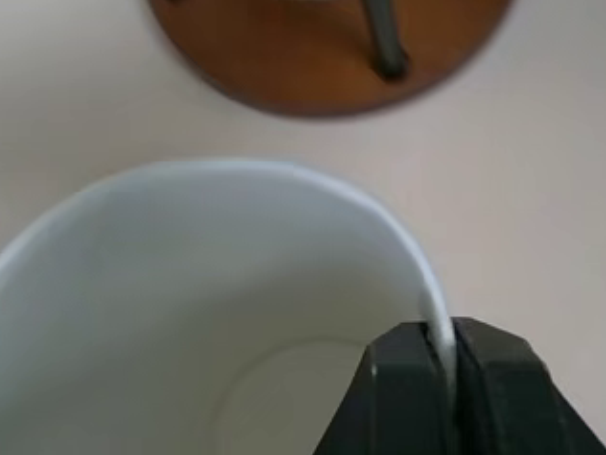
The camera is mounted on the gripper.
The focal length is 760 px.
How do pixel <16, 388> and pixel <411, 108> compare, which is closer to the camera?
Pixel <16, 388>.

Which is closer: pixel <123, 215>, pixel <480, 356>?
Pixel <480, 356>.

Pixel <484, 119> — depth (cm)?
20.3 cm.

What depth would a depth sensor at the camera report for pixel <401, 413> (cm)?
6.9 cm.

